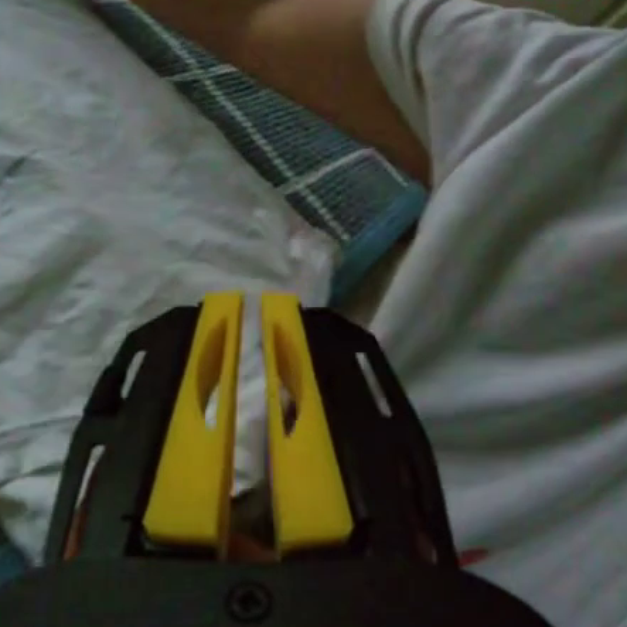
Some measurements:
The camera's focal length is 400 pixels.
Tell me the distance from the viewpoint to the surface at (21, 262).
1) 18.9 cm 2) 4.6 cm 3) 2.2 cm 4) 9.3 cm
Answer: 1
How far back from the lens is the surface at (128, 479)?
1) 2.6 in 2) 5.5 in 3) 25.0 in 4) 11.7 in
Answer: 1
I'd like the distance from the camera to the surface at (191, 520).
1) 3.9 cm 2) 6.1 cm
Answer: 2
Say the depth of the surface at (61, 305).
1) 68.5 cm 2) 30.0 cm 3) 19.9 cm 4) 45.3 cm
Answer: 3
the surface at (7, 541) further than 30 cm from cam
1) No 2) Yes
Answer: 1
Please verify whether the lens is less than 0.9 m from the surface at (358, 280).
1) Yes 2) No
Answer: 1
